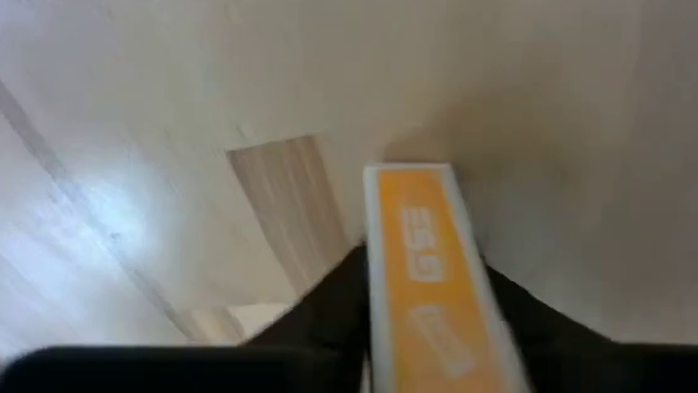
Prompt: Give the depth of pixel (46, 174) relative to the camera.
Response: 10.5 centimetres.

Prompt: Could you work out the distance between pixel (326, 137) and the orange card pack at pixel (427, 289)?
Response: 3.9 centimetres.

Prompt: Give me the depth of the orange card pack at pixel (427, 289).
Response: 6.8 centimetres.

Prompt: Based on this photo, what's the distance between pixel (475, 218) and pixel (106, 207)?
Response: 9.5 centimetres.

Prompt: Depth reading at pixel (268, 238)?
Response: 10.7 centimetres.

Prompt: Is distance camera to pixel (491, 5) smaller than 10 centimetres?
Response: Yep.

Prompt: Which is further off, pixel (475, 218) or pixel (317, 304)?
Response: Pixel (475, 218).

